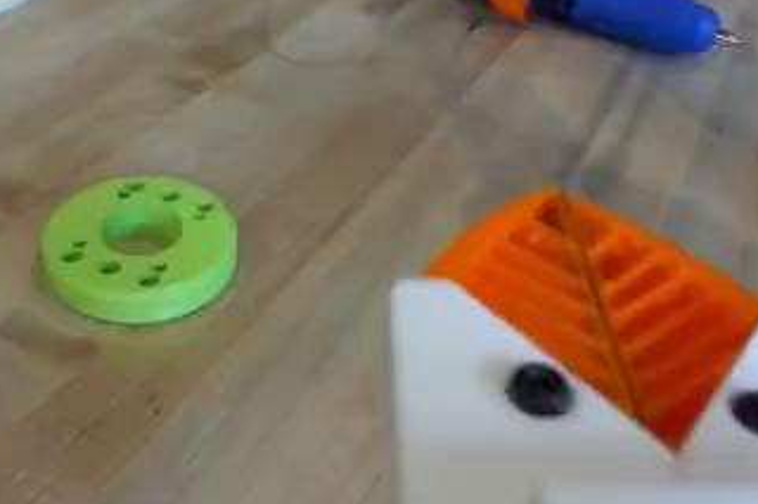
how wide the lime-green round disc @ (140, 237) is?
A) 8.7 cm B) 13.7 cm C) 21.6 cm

A

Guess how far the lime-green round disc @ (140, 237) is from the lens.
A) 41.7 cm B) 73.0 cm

A

